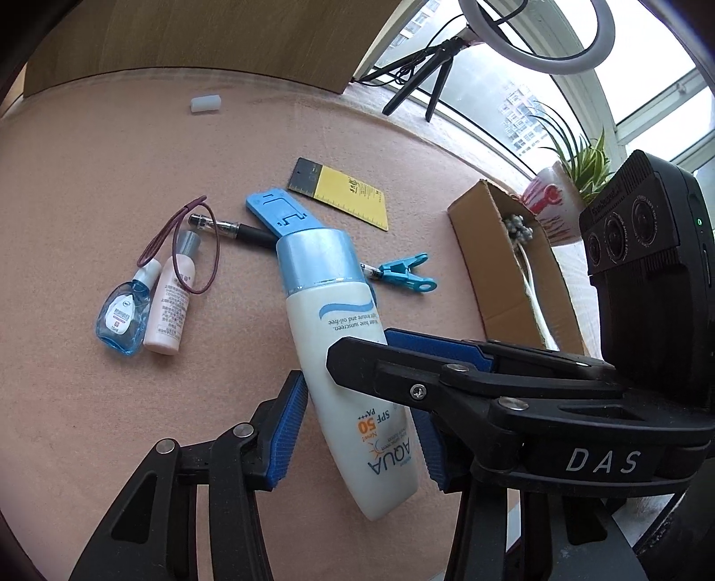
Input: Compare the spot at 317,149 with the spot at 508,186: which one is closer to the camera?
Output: the spot at 317,149
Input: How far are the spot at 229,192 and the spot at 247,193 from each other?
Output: approximately 0.014m
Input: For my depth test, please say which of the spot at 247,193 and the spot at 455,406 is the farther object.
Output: the spot at 247,193
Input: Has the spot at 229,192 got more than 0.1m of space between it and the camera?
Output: yes
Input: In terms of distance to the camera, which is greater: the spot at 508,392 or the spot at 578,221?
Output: the spot at 578,221
